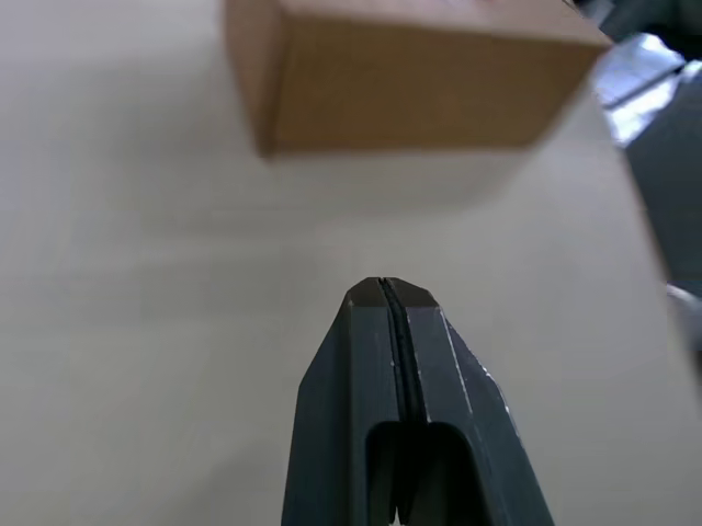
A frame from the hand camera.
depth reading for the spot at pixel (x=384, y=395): 61 millimetres
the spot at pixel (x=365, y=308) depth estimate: 72 millimetres
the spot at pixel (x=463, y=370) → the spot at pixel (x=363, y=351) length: 15 millimetres
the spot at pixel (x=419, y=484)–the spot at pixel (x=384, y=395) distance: 15 millimetres
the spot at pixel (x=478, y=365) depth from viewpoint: 65 millimetres
